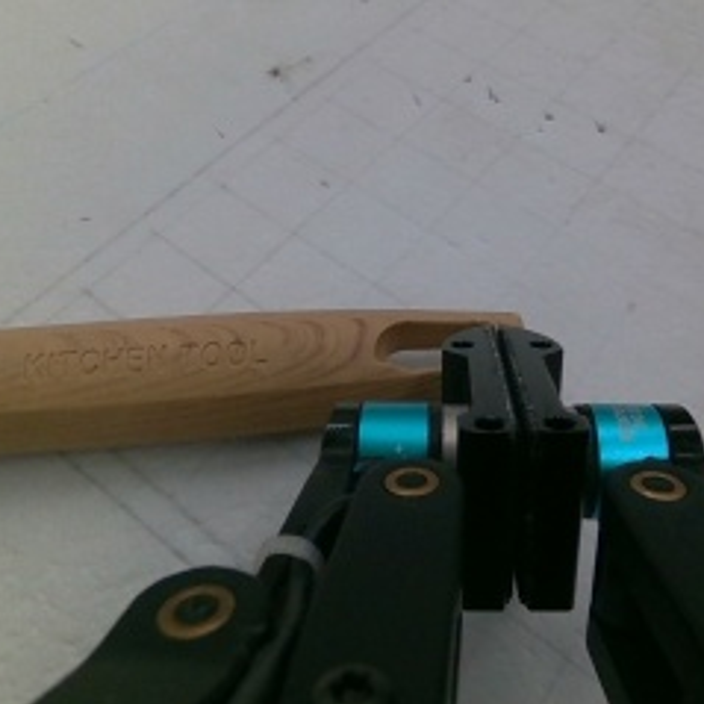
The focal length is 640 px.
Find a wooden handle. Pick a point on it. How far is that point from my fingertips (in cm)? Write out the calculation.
Where the fingertips would meet: at (494, 390), depth ≈ 11.2 cm
Wooden handle: at (148, 381), depth ≈ 10.7 cm
Ahead = object depth - fingertip depth = 10.7 - 11.2 = -0.5 cm
Right of the fingertips ≈ -5.9 cm
Down from the fingertips ≈ -0.2 cm
Distance = sqrt(ahead^2 + right^2 + down^2) = sqrt((-0.5)^2 + (-5.9)^2 + (-0.2)^2) = 5.9 cm
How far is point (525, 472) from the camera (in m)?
0.08
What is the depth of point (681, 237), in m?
0.15
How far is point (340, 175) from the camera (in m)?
0.15
